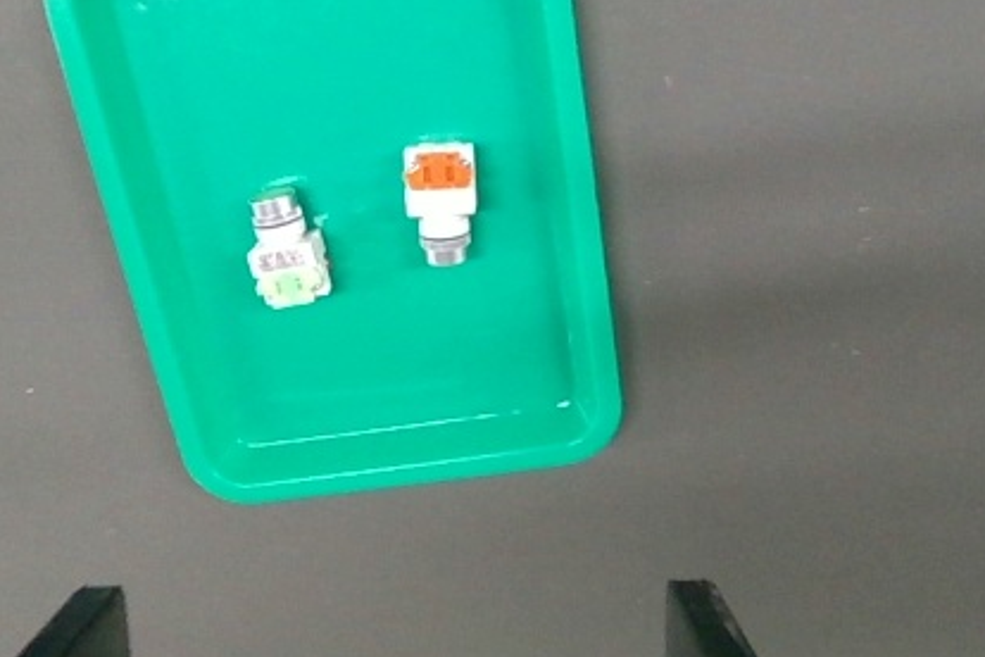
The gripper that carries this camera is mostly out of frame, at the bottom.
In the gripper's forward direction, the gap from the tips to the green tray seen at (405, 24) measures 13.4 in.
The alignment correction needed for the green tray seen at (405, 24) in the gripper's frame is 0.7 in left and 7.0 in up.
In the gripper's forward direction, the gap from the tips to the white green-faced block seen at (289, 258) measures 13.6 in.
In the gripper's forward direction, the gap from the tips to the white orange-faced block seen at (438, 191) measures 13.1 in.
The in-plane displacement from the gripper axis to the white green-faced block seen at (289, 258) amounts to 3.3 in left and 2.1 in up.
